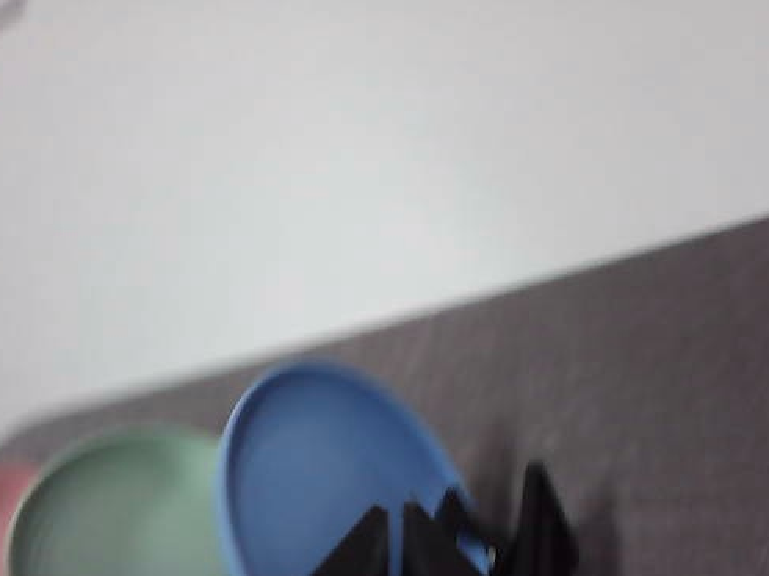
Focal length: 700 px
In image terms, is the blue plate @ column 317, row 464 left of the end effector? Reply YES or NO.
YES
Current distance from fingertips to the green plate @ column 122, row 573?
I'd put it at 36.9 centimeters.
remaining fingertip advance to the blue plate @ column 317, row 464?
24.2 centimeters more.
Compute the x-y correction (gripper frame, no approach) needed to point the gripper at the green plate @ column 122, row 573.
It's 16.6 centimeters to the left and 20.9 centimeters down.
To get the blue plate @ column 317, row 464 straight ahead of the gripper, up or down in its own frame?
In the gripper's frame, the vertical direction toward the blue plate @ column 317, row 464 is down.
